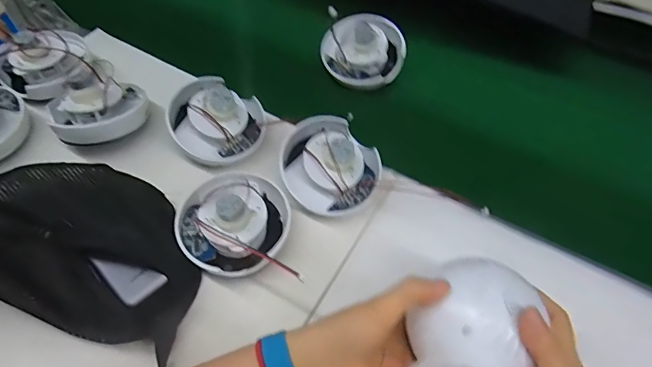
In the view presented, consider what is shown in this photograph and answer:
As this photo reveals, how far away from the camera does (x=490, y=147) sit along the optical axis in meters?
0.604

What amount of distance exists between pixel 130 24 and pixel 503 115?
2.195 feet

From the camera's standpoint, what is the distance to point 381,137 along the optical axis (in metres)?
0.602

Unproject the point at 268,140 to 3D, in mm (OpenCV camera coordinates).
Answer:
(-64, -48, 486)

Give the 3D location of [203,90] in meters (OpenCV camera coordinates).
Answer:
(-0.134, -0.101, 0.477)

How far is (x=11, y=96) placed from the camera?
47.8cm

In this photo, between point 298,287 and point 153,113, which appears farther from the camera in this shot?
point 153,113

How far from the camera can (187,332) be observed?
0.388 metres

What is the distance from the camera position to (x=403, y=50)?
56.8 cm

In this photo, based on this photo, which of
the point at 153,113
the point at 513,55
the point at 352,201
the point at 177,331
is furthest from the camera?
the point at 513,55

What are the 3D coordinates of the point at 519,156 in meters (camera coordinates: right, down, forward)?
(0.266, -0.037, 0.601)

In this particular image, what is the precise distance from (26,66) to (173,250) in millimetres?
280

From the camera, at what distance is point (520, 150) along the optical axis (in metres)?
0.599

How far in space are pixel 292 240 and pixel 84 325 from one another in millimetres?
195

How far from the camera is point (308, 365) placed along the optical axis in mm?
316

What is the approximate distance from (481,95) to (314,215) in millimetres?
303

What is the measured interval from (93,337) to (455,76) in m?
0.511

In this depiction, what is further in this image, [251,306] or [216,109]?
[216,109]

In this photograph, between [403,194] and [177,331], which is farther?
[403,194]

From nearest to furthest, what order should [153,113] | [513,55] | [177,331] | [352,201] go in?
[177,331] < [352,201] < [153,113] < [513,55]

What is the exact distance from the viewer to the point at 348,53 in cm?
56.1

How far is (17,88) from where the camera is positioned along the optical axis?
0.510 meters

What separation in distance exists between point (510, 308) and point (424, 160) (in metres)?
0.327
